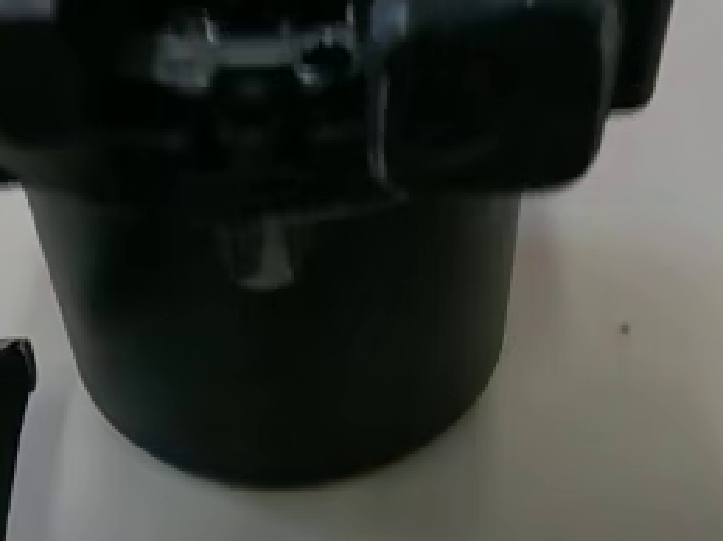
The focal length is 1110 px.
I want to know how far the surface at (107, 396) is from the surface at (242, 43).
=> 5.9 cm
I want to know how far the surface at (208, 531) is from the surface at (236, 348).
=> 2.6 cm
I want to know how far the surface at (483, 158) is from the surface at (37, 466).
=> 7.6 cm
Tell me by how much the surface at (236, 348) is farther from the camera than the surface at (214, 113).
=> 3.1 cm
